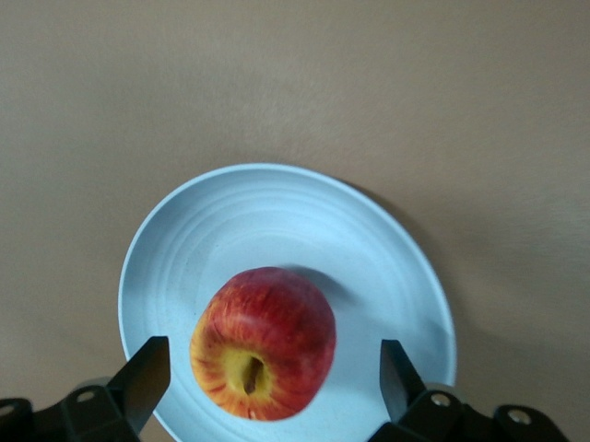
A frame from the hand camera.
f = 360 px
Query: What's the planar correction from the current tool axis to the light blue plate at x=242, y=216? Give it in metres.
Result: Move the gripper 0.022 m to the left and 0.063 m up.
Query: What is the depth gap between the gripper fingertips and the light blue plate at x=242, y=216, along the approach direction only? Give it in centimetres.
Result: 5.2 cm more.
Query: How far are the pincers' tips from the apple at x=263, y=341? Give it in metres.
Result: Roughly 0.016 m.
